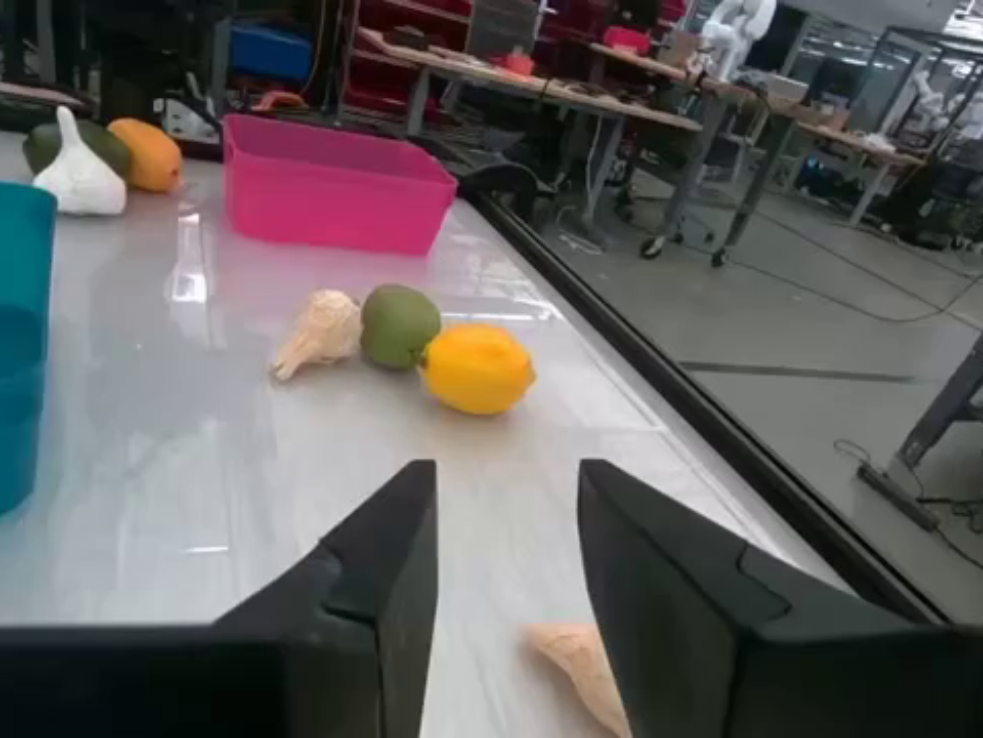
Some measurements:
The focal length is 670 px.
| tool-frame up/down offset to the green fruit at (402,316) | down by 5 cm |
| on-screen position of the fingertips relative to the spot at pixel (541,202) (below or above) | below |
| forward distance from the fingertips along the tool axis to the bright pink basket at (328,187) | 44 cm |
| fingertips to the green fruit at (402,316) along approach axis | 28 cm |
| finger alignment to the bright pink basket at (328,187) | left by 10 cm, up by 1 cm |
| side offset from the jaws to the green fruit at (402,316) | left by 4 cm |
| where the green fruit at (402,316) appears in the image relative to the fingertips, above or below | above |
